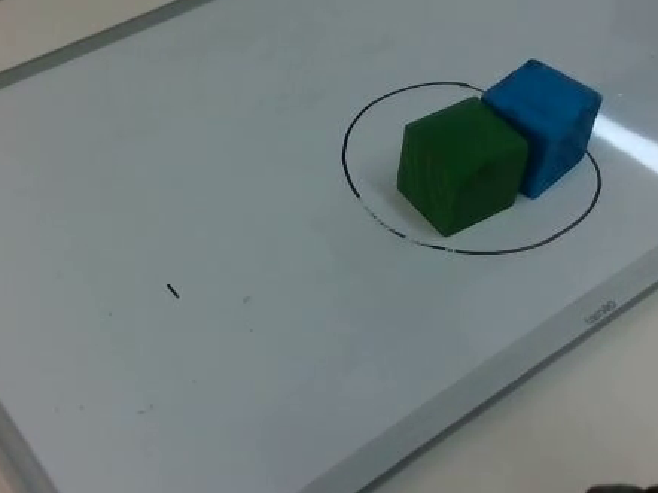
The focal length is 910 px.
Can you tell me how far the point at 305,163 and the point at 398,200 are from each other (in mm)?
64

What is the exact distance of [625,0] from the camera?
0.691m

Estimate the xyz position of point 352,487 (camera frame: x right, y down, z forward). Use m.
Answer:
(0.011, 0.111, 0.415)

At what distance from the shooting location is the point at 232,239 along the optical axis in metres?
0.522

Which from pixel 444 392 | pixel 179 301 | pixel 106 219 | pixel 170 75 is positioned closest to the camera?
pixel 444 392

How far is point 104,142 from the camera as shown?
57.9 centimetres

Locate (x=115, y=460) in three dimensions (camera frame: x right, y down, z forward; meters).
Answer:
(-0.101, 0.101, 0.423)

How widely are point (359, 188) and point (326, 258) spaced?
0.060 m

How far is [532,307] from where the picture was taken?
49.1cm

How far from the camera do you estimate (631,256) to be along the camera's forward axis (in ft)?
1.700

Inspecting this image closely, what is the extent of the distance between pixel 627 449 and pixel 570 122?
0.182m

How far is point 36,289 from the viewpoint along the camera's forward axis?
495 millimetres

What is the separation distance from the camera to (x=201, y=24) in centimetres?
66.9

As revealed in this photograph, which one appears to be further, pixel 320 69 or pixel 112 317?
pixel 320 69

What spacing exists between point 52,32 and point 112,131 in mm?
129

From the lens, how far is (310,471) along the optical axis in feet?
1.381

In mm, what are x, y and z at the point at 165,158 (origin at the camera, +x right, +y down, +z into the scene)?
(-102, -55, 570)

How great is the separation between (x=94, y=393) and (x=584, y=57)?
40.3cm

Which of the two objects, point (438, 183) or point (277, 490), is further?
point (438, 183)

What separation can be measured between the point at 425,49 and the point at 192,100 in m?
0.166

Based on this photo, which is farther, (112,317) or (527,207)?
(527,207)

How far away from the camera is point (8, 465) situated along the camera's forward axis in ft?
1.380

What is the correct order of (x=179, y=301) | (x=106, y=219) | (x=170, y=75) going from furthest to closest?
(x=170, y=75) → (x=106, y=219) → (x=179, y=301)
